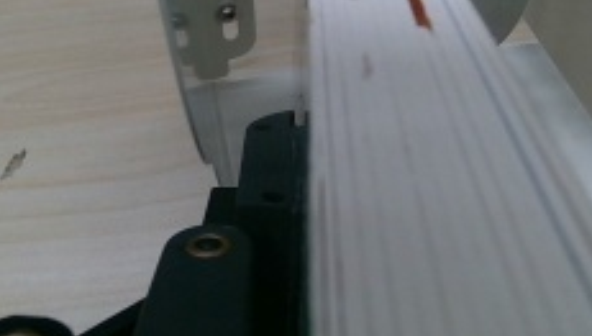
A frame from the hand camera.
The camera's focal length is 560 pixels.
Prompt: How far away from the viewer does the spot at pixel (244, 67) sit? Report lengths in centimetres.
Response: 25.8 cm.

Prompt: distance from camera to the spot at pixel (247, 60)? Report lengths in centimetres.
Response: 26.2 cm.

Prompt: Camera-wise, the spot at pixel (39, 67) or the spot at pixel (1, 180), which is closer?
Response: The spot at pixel (1, 180).

